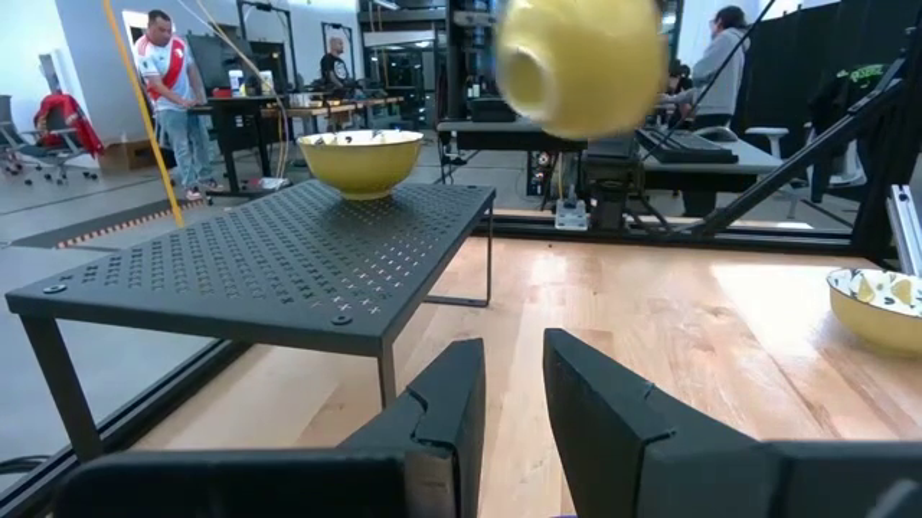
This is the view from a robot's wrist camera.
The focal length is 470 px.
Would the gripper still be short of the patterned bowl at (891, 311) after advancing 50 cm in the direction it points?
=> No.
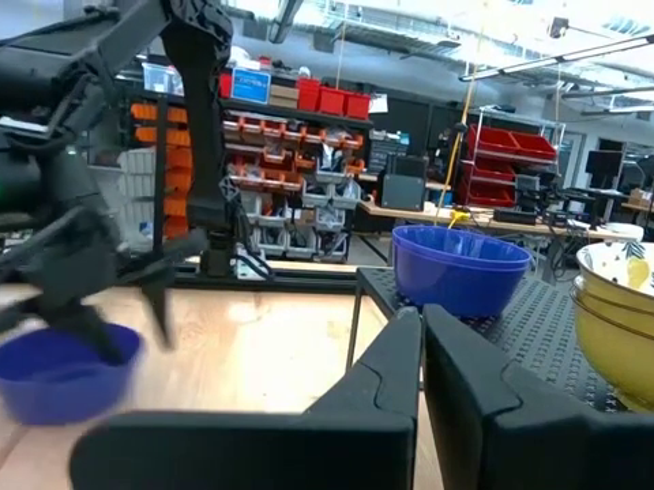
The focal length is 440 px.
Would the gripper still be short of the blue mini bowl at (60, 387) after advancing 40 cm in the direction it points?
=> No.
